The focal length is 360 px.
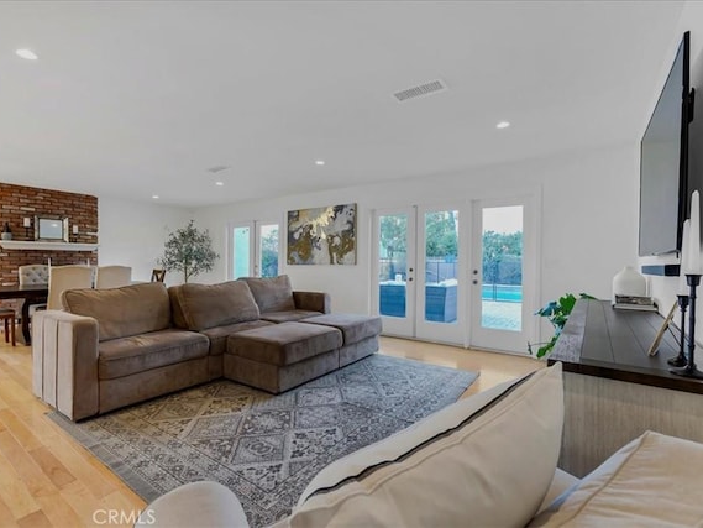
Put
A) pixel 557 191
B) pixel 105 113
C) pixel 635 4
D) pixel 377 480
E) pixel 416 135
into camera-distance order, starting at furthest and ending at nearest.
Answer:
pixel 557 191, pixel 416 135, pixel 105 113, pixel 635 4, pixel 377 480

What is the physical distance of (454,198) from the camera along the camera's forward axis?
188 inches

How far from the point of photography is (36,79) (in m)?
2.33

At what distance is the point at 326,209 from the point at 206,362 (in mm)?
3494

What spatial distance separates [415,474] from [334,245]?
545cm

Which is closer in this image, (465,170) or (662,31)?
(662,31)

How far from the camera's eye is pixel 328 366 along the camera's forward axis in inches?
136

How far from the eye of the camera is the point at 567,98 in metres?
2.71

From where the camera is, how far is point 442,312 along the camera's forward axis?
491 centimetres

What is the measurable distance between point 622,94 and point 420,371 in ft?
9.06

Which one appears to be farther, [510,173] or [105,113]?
[510,173]

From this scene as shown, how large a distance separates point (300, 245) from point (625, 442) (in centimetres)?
557

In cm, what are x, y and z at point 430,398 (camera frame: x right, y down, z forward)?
(63, 109, 296)

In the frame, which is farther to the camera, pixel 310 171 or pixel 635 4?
pixel 310 171

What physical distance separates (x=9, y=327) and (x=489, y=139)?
6.23 metres

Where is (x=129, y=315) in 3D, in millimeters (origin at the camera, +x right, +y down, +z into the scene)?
(-1917, 446, 3050)

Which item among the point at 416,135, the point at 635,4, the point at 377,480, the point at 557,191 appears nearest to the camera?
the point at 377,480

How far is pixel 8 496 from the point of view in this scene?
1.62 m

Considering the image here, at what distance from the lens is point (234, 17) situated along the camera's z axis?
1796 millimetres

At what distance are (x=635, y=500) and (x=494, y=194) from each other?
14.0ft

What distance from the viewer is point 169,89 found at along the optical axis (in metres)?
2.50

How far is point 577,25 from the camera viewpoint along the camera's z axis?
6.20 ft

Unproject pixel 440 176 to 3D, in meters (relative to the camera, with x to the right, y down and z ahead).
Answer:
(1.18, -1.17, 4.90)
